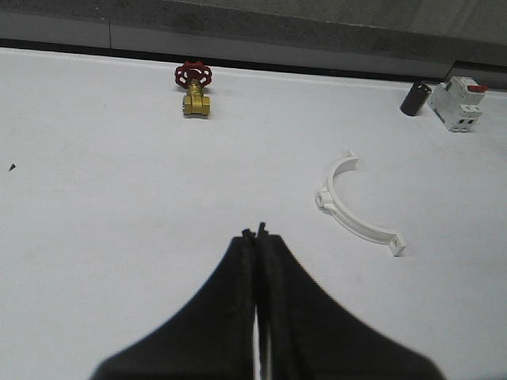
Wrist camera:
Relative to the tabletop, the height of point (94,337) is 0 millimetres.
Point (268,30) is 70 millimetres above the tabletop.
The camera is 329 millimetres above the tabletop.
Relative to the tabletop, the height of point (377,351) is 269 millimetres.
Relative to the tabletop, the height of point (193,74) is 32 millimetres.
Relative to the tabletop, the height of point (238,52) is 26 millimetres.
